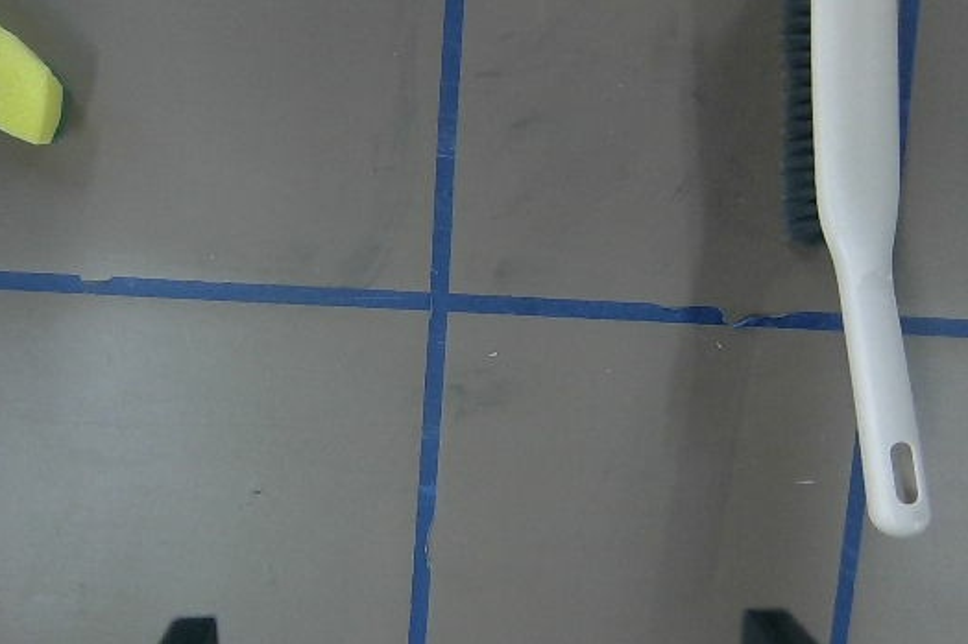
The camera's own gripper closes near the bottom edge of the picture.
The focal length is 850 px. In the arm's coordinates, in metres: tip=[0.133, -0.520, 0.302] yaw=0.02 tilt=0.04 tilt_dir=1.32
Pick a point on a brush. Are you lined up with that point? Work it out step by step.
Brush: at (854, 196)
Going straight down, the gripper lands at: (430, 400)
Gap right in the picture ≈ 0.199 m
Gap up in the picture ≈ 0.101 m
Picture right, in the arm's axes = (cos(yaw), sin(yaw)) = (cos(0.02), sin(0.02)) = (1.000, 0.020)
Picture up, in the arm's axes = (-sin(yaw), cos(yaw)) = (-0.020, 1.000)
Move = gap right × picture right + gap up × picture up = 0.199 × (1.000, 0.020) + 0.101 × (-0.020, 1.000) = (0.197, 0.105) m
Target = tip + move = (0.133, -0.520) + (0.197, 0.105) = (0.330, -0.415) m
Length of the move = √(0.197² + 0.105²) = 0.223 m
Lined up (within 0.02 m)? 0.223 ≥ 0.02, so no
